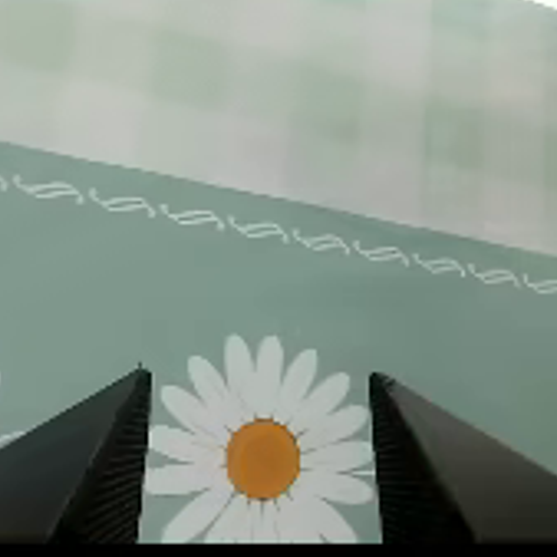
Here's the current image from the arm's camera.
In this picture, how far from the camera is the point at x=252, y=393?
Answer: 38.2 cm
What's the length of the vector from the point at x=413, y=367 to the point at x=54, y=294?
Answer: 18.5 cm
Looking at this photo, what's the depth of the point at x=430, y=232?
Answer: 43.2 cm
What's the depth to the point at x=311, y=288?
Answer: 40.2 cm
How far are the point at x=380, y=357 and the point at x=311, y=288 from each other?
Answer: 5.1 cm
